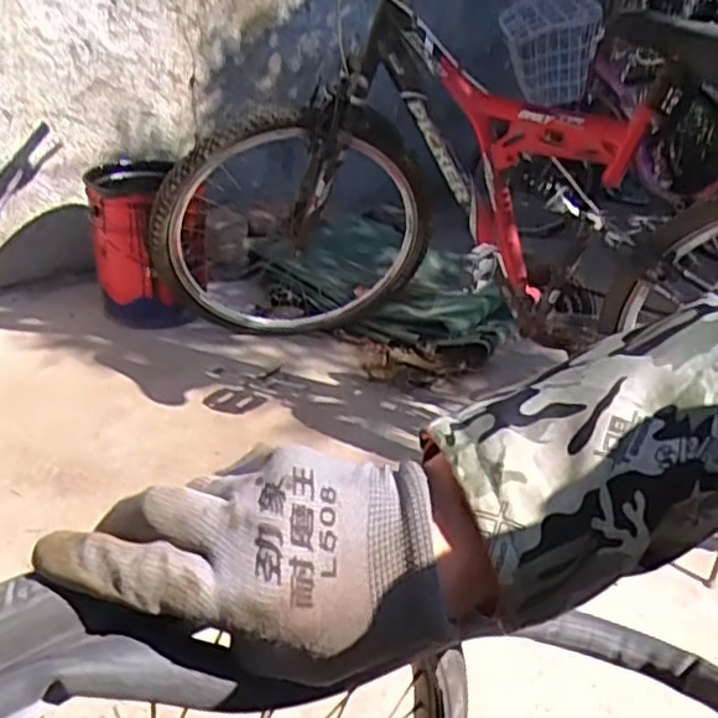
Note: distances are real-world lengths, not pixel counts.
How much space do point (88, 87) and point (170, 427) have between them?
950 millimetres

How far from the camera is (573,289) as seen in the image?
4.785 feet

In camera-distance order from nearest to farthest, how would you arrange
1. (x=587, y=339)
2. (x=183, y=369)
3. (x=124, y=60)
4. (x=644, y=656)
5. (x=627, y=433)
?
(x=627, y=433)
(x=644, y=656)
(x=587, y=339)
(x=183, y=369)
(x=124, y=60)

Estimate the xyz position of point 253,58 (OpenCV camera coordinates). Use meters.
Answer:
(-0.302, -0.858, 2.099)

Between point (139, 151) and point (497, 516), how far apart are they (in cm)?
195.2

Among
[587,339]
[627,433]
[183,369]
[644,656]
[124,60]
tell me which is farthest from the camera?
[124,60]

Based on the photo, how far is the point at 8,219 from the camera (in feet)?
6.179

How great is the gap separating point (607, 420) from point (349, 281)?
5.613 feet

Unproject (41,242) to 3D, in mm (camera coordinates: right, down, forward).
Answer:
(-855, -315, 1978)

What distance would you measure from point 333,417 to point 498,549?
4.221ft

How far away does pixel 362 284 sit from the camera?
6.533 feet

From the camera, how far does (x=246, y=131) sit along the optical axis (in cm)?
141.6

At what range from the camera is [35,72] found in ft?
5.767

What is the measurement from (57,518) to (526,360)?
1.167 meters

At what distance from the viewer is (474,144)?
4.325 feet

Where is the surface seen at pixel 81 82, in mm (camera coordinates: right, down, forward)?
(-693, -690, 1832)

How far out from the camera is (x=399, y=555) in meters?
0.283

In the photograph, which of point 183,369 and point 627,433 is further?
point 183,369

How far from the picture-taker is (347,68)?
143.8 centimetres

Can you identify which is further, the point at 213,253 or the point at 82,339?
the point at 213,253

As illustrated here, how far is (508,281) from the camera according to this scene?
1.386 meters

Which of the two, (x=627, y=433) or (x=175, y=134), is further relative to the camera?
(x=175, y=134)

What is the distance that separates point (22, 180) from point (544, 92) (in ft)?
5.518
